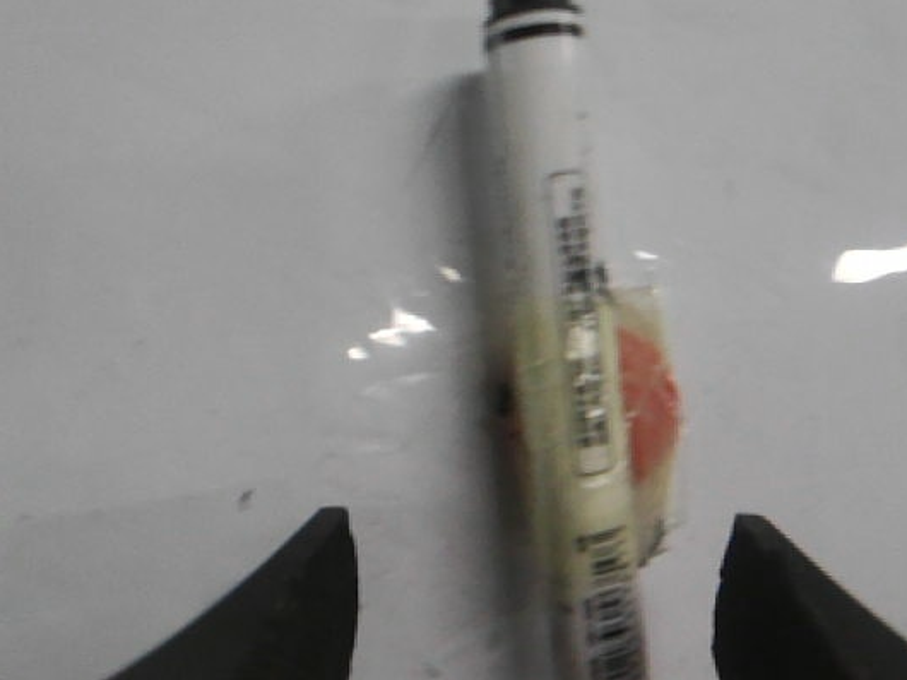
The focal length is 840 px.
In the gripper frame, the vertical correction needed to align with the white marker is 0.027 meters up.
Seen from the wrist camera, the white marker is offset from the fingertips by 0.003 meters to the right.
